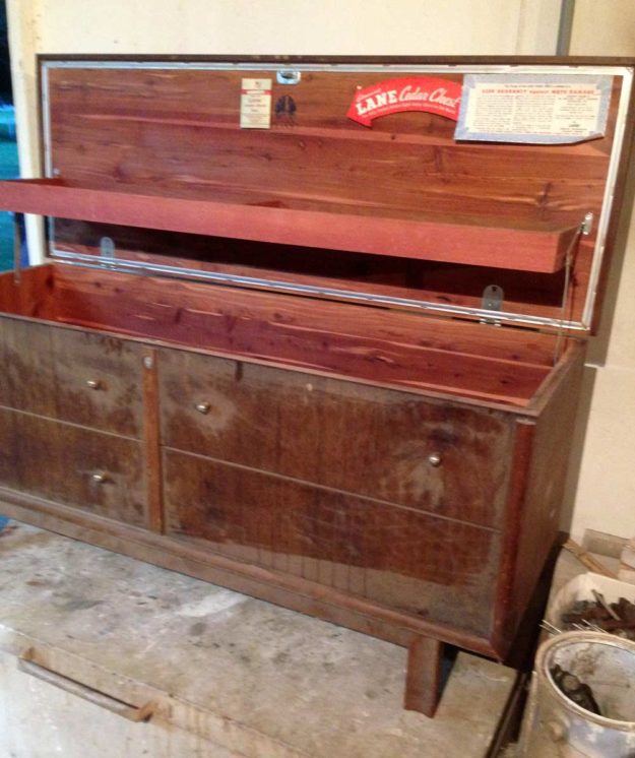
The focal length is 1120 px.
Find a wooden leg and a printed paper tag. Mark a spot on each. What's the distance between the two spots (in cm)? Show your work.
Wooden leg: at (423, 676), depth ≈ 177.5 cm
Printed paper tag: at (533, 109), depth ≈ 190.4 cm
Difference in the image plane ≈ 95.3 cm
Depth difference = 190.4 - 177.5 = 12.9 cm
Distance = √(difference in the image plane² + depth difference²) = √(95.3² + 12.9²) = 96.2 cm
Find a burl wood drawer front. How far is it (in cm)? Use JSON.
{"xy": [338, 433], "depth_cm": 170.0}
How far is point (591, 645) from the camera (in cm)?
186.6
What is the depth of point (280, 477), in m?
1.765
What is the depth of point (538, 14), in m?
2.038
